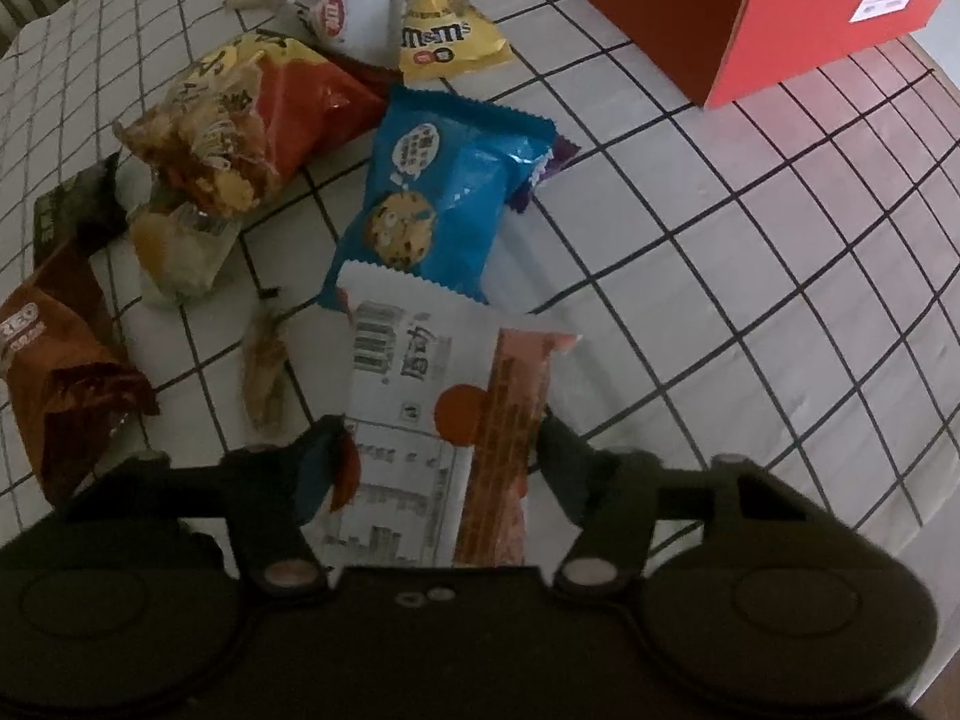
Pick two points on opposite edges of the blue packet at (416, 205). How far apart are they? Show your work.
Real size ≈ 4.7 cm
Opposite edges: (366, 188), (495, 233)
Size in pixels = √((495 − 366)² + (233 − 188)²) = 137 px
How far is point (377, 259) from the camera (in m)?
0.167
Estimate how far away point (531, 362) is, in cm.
13.7
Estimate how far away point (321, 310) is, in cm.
19.1
